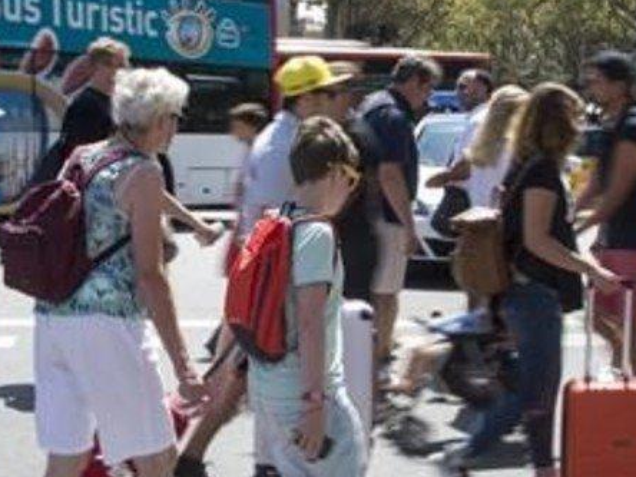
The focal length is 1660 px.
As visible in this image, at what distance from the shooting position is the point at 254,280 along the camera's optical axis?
479 cm

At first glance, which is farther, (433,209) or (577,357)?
(433,209)

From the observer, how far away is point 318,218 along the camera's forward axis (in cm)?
480

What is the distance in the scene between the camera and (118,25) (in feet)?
65.9

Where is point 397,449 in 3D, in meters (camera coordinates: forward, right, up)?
(8.03, 0.38, -1.01)

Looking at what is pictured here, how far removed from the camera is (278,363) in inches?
188

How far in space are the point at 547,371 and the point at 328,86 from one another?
1700 millimetres

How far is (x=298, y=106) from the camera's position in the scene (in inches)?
294

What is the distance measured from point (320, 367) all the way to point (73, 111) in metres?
3.38

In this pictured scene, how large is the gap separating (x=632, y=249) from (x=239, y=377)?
7.23 feet

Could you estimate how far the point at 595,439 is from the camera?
6348 mm

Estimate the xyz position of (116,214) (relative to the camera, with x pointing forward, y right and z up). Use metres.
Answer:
(4.85, -0.59, 0.07)

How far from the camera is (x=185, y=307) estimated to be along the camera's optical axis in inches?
545

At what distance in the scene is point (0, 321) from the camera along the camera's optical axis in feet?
41.0

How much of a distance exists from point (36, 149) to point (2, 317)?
608 centimetres

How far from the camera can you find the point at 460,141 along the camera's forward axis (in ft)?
43.1

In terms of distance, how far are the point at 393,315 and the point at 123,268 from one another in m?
4.46

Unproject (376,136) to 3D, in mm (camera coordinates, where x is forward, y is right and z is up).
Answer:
(8238, 288, 505)

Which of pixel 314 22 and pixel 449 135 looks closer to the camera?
pixel 449 135

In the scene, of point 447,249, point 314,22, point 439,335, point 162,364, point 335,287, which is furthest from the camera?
point 314,22

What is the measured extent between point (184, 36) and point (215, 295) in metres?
7.29

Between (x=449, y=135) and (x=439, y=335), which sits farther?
(x=449, y=135)

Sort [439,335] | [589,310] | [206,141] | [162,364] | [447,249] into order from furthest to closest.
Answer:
[206,141]
[447,249]
[162,364]
[439,335]
[589,310]
